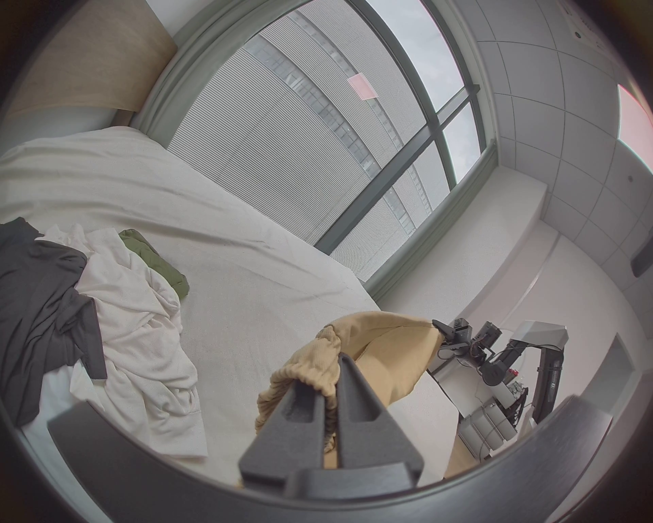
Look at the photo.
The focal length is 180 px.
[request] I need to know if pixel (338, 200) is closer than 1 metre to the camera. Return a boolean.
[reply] false
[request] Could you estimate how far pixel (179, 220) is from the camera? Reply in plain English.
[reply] 0.38 metres from the camera.
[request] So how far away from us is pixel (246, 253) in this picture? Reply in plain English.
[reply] That's 0.54 metres.
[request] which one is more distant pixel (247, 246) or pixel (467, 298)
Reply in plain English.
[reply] Pixel (467, 298) is more distant.
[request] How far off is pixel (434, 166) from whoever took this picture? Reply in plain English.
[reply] 1.50 metres or so.
